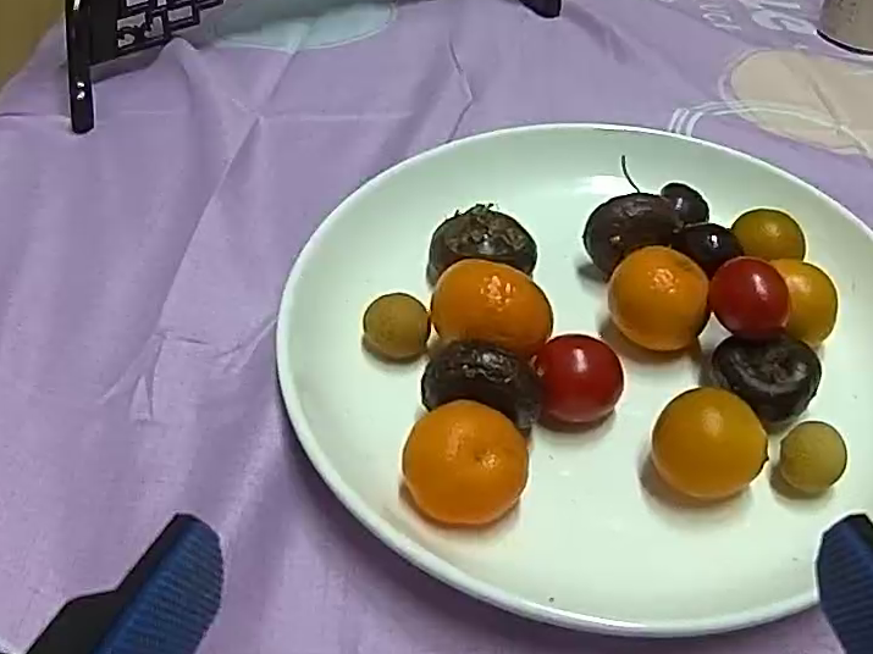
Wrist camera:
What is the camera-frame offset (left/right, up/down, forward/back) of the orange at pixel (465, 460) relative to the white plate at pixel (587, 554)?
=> left by 0.037 m, up by 0.033 m and back by 0.009 m
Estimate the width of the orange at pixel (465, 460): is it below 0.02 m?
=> no
